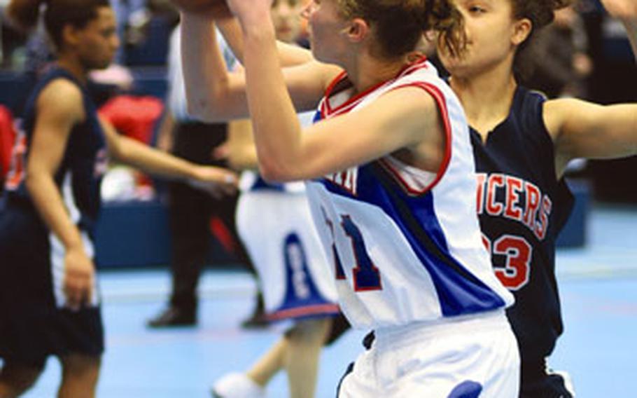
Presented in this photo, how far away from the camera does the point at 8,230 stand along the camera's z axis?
21.4 ft

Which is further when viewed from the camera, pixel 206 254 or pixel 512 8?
pixel 206 254

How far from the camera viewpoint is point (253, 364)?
30.8 ft

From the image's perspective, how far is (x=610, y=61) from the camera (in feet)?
64.6

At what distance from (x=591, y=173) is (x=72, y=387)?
49.0 ft

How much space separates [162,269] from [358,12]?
9.90 metres

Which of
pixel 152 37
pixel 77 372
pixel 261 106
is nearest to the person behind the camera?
pixel 261 106

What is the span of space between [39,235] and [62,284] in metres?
0.21

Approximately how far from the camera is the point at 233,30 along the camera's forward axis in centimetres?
437

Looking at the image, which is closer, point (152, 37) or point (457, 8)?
point (457, 8)

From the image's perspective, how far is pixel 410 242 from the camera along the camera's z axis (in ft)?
12.9

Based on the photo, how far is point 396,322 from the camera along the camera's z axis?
13.1 feet

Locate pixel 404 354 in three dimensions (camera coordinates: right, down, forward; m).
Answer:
(0.17, 0.31, 4.05)

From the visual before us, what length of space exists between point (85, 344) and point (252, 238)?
158 cm

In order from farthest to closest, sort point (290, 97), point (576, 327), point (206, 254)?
point (206, 254) > point (576, 327) > point (290, 97)

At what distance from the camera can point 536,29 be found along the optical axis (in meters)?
4.89

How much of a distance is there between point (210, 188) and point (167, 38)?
33.6ft

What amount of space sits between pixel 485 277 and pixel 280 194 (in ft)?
12.7

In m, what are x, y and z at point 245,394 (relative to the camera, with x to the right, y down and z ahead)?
(-0.28, 0.74, 7.76)

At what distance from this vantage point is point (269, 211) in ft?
25.9

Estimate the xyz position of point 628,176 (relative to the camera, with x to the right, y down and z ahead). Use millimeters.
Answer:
(3118, -229, 20410)

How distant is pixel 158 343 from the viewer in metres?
10.3

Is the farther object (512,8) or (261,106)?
(512,8)
